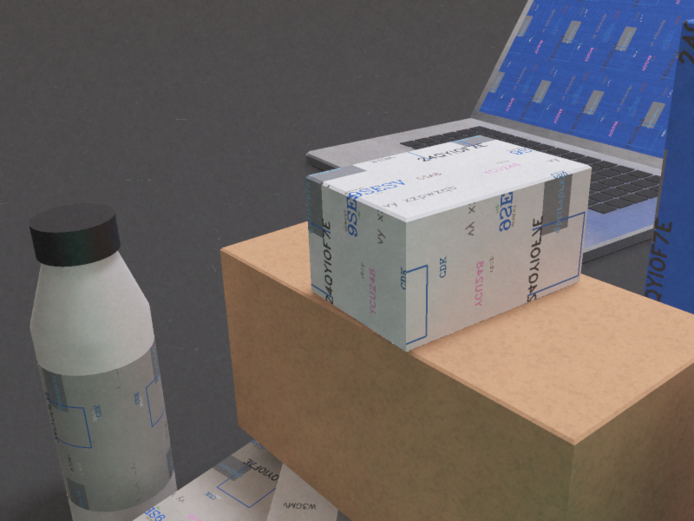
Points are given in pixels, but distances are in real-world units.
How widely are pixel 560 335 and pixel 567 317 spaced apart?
0.040 feet

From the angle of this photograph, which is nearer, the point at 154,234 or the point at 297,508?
the point at 297,508

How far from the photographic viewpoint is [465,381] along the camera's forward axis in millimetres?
208

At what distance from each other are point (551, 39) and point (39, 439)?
0.682 meters

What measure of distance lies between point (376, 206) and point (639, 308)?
94mm

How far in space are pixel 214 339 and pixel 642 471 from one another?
295mm

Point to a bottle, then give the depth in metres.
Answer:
(99,367), 0.281 metres

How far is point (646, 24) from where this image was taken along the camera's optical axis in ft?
2.483

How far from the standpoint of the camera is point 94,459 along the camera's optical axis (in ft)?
0.971

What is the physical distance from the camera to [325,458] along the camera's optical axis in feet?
0.918

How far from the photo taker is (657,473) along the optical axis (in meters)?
0.222

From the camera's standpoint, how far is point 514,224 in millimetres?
231

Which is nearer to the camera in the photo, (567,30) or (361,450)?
(361,450)

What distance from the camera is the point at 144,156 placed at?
829 mm

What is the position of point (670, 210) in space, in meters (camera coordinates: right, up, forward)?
(0.149, 0.023, 0.355)

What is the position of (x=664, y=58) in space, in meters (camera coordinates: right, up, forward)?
(0.301, 0.192, 0.731)

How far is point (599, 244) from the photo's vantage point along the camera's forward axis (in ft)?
1.793
